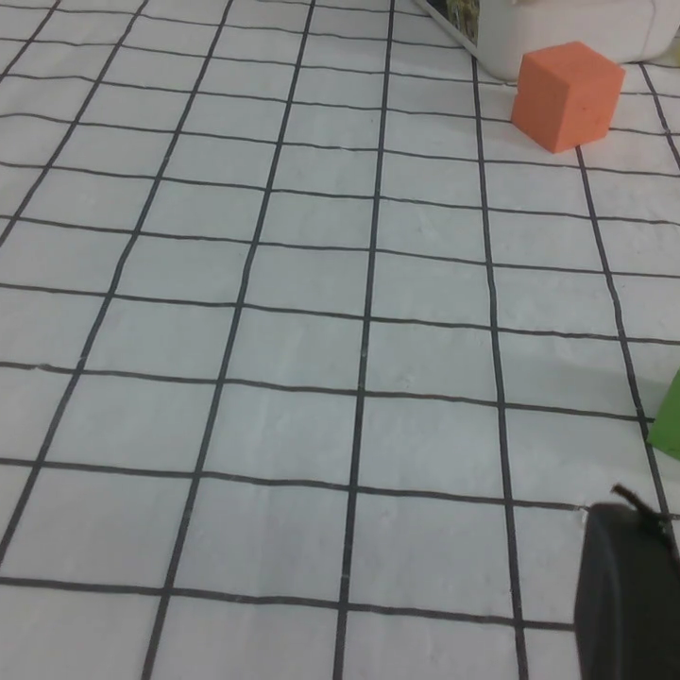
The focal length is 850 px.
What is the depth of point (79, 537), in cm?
24.0
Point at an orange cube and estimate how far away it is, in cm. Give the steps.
Position in the image: (569, 83)
Opposite edges: (552, 151), (579, 43)
Size in pixels = √((579 − 552)² + (151 − 43)²) = 111 px
True size ≈ 5.4 cm
Depth = focal length × true size / size in pixels = 850 × 5.4 / 111 = 41.4 cm
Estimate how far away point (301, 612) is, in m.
0.229
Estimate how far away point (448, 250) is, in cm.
34.9
